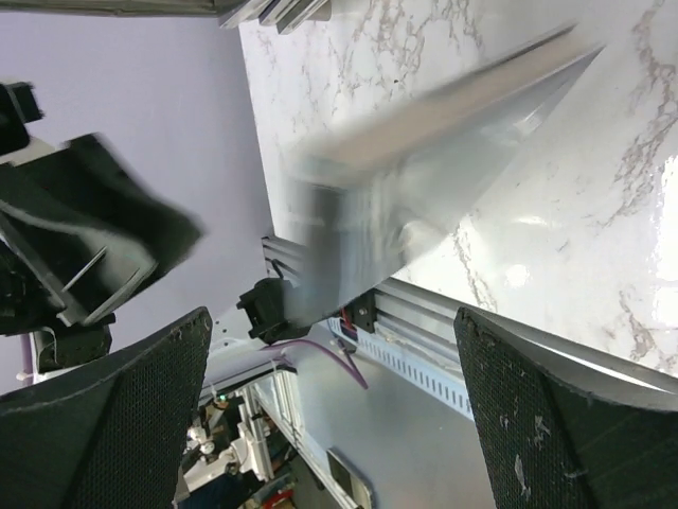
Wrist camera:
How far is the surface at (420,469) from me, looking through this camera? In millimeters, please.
Around 586 millimeters.
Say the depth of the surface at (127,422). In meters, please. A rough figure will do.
Around 0.09 meters.
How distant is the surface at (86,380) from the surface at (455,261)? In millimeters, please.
Around 383 millimeters.
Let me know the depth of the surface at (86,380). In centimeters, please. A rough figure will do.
Around 8 centimeters.
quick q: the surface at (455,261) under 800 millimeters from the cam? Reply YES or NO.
YES.
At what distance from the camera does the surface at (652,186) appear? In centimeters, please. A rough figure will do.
Around 26 centimeters.
